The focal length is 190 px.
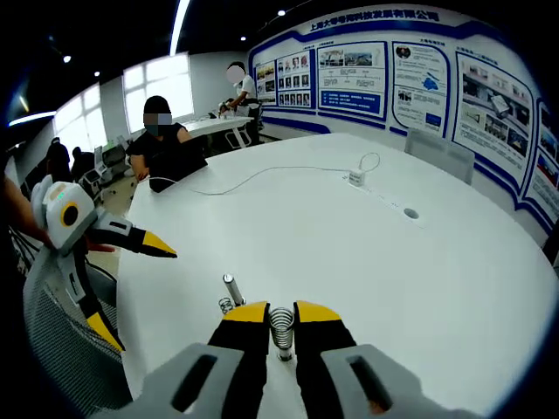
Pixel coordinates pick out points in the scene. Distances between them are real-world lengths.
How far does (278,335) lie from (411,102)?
7.289 feet

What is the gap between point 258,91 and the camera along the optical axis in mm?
3611

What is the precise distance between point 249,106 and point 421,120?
2172 mm

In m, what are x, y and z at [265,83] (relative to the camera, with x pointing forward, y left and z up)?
(3.260, 0.384, 2.918)

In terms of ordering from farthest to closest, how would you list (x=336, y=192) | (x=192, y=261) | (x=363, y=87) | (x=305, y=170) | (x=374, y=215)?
(x=363, y=87) > (x=305, y=170) > (x=336, y=192) > (x=374, y=215) > (x=192, y=261)

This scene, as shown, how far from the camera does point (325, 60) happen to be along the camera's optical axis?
1.882m

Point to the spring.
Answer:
[281, 327]

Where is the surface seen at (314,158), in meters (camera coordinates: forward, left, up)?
(0.628, -0.115, 0.207)

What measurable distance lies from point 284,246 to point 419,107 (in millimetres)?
2081

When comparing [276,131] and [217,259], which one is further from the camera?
[276,131]

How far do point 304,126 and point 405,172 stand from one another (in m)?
2.805

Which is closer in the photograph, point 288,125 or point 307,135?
point 307,135

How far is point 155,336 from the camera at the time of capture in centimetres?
15.6

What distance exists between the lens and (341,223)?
0.334 metres

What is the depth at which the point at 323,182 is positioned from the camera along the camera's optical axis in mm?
467

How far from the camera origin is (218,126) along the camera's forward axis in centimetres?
182.4

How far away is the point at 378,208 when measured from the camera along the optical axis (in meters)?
0.369

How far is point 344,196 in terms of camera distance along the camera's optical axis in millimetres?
411
